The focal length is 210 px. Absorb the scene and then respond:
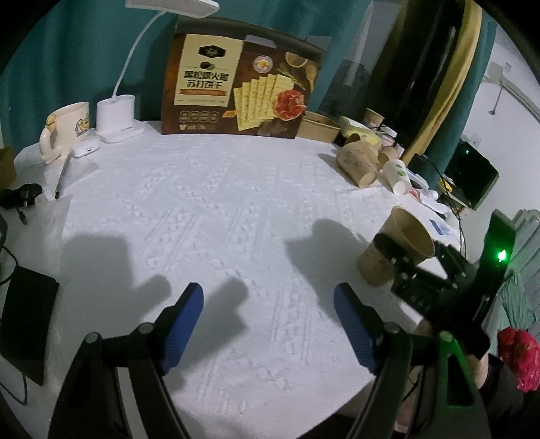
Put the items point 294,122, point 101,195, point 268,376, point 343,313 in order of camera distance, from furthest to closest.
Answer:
point 294,122 > point 101,195 > point 268,376 > point 343,313

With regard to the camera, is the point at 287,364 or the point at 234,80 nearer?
the point at 287,364

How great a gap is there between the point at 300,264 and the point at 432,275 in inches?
5.70

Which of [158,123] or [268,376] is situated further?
[158,123]

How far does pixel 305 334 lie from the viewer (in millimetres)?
174

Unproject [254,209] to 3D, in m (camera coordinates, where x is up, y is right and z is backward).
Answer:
(0.028, -0.017, -0.275)

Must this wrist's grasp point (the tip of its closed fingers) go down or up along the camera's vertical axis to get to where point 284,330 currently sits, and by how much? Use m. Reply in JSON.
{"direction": "down", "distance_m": 0.056}

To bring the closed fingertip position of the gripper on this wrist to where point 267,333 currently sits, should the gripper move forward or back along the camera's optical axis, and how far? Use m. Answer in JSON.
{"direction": "forward", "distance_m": 0.036}

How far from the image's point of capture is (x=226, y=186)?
0.961ft

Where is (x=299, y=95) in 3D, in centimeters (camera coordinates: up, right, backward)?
(32.2, 7.6, -41.3)

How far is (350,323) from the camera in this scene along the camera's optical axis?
87 mm

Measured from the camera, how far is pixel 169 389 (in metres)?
0.109

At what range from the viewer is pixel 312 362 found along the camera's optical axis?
155 millimetres

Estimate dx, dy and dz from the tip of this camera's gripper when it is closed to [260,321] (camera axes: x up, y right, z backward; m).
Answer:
(-0.046, -0.007, -0.042)

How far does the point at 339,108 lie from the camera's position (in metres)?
1.222

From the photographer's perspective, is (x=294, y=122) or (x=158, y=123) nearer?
(x=158, y=123)

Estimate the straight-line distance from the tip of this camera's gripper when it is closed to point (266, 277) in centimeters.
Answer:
7.8

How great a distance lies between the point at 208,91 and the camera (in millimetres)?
330

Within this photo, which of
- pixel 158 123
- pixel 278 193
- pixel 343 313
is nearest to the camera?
pixel 343 313

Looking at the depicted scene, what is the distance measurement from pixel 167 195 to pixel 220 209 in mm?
75

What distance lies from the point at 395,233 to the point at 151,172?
33.1cm

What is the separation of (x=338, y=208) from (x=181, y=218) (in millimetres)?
249

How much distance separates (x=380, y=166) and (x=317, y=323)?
43.7cm

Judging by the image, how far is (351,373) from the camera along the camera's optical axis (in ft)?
0.501

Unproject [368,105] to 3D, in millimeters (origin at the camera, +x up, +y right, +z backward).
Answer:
(823, 662, -1062)

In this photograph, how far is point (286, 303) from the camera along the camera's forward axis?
0.192 m

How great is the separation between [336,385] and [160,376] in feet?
0.537
